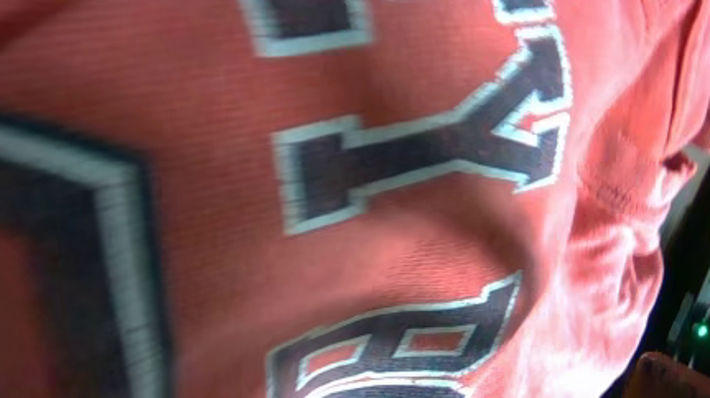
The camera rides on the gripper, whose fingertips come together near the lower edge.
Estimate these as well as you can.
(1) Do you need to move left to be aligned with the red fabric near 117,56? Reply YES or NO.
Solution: YES.
